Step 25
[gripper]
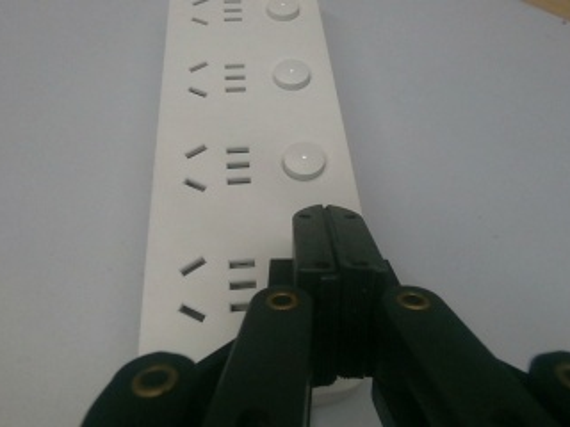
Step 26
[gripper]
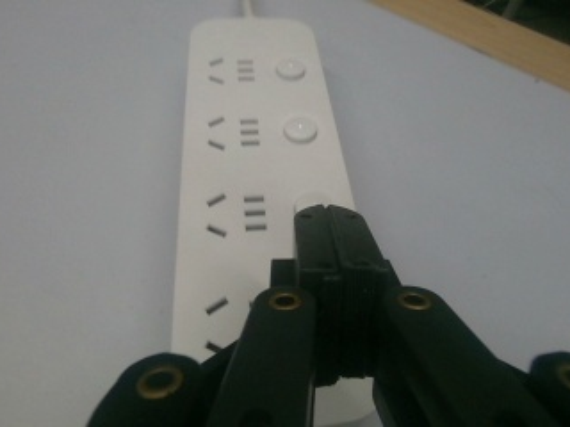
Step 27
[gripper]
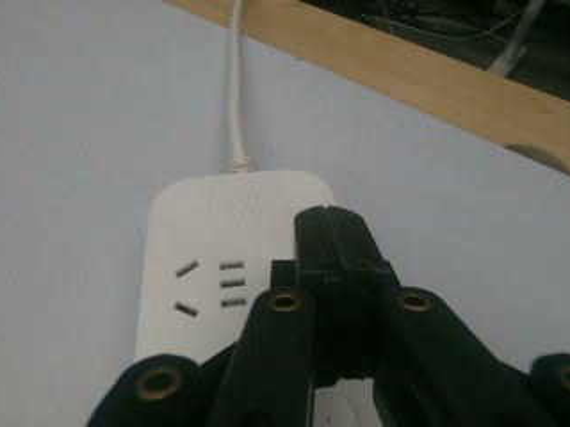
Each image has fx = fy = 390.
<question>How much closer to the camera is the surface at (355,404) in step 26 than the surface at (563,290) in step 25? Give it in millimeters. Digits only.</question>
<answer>50</answer>
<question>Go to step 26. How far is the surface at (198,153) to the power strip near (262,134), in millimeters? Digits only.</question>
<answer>29</answer>
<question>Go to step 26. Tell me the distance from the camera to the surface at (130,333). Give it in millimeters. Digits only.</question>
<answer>147</answer>
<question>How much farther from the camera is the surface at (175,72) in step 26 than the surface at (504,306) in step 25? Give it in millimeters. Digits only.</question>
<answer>91</answer>
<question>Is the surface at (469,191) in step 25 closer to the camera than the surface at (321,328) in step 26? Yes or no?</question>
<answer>no</answer>
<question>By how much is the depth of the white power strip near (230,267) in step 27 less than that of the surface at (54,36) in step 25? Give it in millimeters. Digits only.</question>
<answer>78</answer>
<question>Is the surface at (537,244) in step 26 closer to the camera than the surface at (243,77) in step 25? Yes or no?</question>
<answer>no</answer>
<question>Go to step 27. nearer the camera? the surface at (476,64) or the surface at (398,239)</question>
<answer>surface at (398,239)</answer>
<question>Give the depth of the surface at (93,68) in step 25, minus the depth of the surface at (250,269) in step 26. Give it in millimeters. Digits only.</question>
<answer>61</answer>
